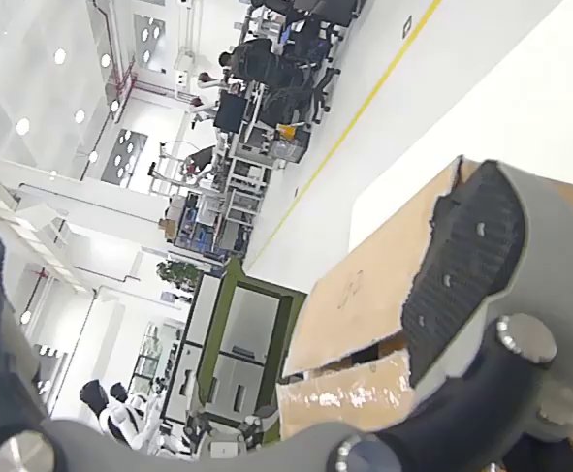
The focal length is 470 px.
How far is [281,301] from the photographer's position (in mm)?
2066

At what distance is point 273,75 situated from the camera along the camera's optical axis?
427.1 cm

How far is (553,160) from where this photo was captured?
0.473 m

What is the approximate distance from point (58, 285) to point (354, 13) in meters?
5.279

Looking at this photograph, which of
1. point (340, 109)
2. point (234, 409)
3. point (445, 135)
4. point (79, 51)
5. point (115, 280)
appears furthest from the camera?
point (115, 280)

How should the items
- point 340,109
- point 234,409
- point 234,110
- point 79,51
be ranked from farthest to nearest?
1. point 79,51
2. point 234,110
3. point 340,109
4. point 234,409

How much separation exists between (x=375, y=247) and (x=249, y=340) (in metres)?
1.796

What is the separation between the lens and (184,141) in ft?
19.276

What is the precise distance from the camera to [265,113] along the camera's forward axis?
14.362 ft

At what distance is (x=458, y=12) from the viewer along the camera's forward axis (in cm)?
226.2

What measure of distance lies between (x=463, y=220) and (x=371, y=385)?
0.289 m

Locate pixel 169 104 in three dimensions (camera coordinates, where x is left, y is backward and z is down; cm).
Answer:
(161.6, -591.3, -173.9)

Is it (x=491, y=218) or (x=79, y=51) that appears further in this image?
(x=79, y=51)

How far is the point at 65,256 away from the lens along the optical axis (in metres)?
6.153

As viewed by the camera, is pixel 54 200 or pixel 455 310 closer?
pixel 455 310

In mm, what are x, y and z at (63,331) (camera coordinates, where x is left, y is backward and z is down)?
(3061, -6194, 1326)

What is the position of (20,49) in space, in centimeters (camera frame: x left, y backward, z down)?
(285.5, -433.9, -194.5)

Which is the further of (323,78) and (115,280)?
(115,280)

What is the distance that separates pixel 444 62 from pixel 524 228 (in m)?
2.471

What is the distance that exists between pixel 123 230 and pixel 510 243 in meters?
6.079

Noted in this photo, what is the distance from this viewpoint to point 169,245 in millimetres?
5876

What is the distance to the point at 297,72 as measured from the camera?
427.9 cm

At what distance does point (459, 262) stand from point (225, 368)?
7.141 feet
